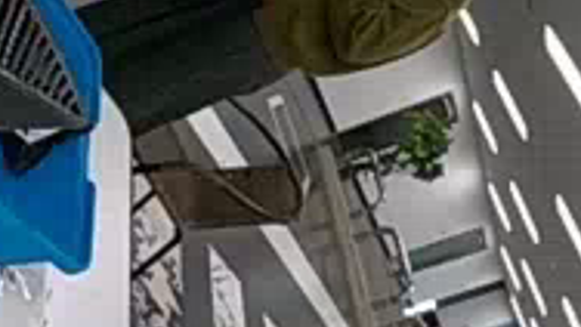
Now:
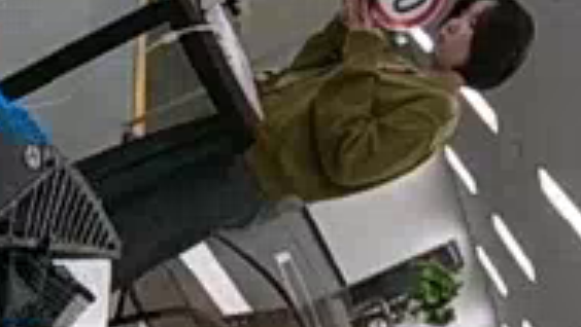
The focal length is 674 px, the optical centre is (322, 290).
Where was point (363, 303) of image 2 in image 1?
[352, 152]
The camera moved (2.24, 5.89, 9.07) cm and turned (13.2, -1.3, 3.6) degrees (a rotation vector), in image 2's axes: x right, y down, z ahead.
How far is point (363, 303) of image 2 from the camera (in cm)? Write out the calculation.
In image 1: (352, 152)
Lens distortion: small
Without the rotation = (352, 152) rotated by (-13.2, 1.3, -3.6) degrees = (363, 307)
Shift in y = 307 - 303 = 4 px, too small to triangulate
Depth ≈ 885.1 cm
